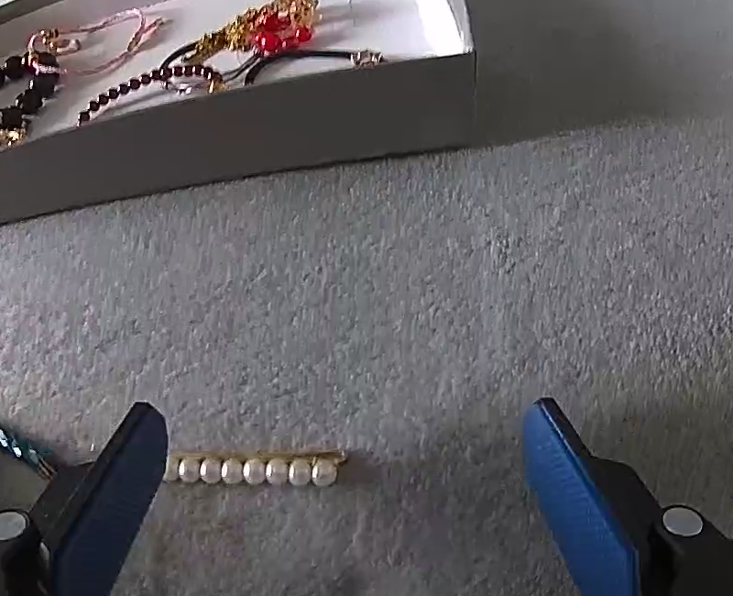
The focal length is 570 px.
Q: how much further is point (704, 13) than point (278, 488) from the cam
Answer in a sentence.
A: From the viewpoint, point (704, 13) is farther than point (278, 488) by approximately 4.2 in.
Q: how much further is point (491, 91) than point (327, 578) from the cam
Answer in a sentence.
A: From the viewpoint, point (491, 91) is farther than point (327, 578) by approximately 3.6 in.
Q: how much further is point (660, 133) than point (624, 319) from the cam
Answer in a sentence.
A: From the viewpoint, point (660, 133) is farther than point (624, 319) by approximately 1.6 in.
Q: Estimate how far from the lens point (694, 534) is. Answer in a sentence.
A: The camera sees point (694, 534) at a depth of 2.7 in.
Q: How far is point (704, 13) to point (694, 534)? Answer in a sentence.
A: Measured in 3D, the distance from point (704, 13) to point (694, 534) is 11.0 in.
